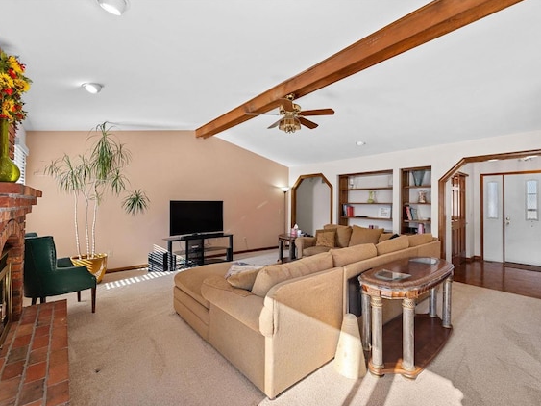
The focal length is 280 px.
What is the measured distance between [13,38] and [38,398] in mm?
2432

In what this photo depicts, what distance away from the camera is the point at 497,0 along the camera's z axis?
1830 millimetres

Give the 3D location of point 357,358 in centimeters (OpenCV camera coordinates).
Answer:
(65, 115, 208)

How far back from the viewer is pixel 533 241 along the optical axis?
17.5ft

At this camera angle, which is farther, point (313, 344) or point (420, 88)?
point (420, 88)

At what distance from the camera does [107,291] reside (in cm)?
420

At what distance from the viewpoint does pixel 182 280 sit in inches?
121

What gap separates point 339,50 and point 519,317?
3.49 m

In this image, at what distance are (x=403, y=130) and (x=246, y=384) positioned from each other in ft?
13.7

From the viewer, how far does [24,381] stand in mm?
1661

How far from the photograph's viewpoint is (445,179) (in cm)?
475

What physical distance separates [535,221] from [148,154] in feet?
25.3

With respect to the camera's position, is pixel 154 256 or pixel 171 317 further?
pixel 154 256

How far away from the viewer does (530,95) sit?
307 centimetres

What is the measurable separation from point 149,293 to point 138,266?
5.68 ft

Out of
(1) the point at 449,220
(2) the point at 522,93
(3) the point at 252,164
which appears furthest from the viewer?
(3) the point at 252,164

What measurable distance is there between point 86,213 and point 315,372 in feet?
14.9

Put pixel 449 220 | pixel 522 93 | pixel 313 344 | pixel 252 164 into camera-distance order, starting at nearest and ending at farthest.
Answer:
1. pixel 313 344
2. pixel 522 93
3. pixel 449 220
4. pixel 252 164

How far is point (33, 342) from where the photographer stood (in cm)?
211

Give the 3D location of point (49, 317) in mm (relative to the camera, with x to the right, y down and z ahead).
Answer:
(-1871, 976, 2518)

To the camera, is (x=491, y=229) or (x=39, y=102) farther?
(x=491, y=229)

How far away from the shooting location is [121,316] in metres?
3.33

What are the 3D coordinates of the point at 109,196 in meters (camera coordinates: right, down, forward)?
(-2.90, -0.11, 5.29)
